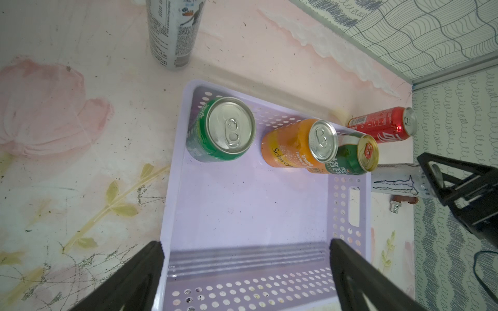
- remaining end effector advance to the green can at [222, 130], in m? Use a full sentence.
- The forward offset of the green can at [222, 130] from the gripper's fingertips along the gripper's axis is 0.102 m.
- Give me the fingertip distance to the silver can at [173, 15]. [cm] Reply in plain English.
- Straight-line range from the fingertips to the silver can at [173, 15]: 20.0 cm.
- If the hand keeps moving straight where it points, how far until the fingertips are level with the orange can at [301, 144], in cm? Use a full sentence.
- The forward distance from the fingertips along the gripper's axis to the orange can at [301, 144] is 14.3 cm.
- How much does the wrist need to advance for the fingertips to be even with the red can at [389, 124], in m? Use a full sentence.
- Along the gripper's pointing direction, the red can at [389, 124] lies ahead of the fingertips by 0.267 m.
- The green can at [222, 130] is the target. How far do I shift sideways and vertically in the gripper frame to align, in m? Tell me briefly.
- Move the gripper 0.024 m left and 0.027 m up.
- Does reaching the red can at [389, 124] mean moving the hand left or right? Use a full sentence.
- To bring the tool in line with the red can at [389, 124], nudge it right.
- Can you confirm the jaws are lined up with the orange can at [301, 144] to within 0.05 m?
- no
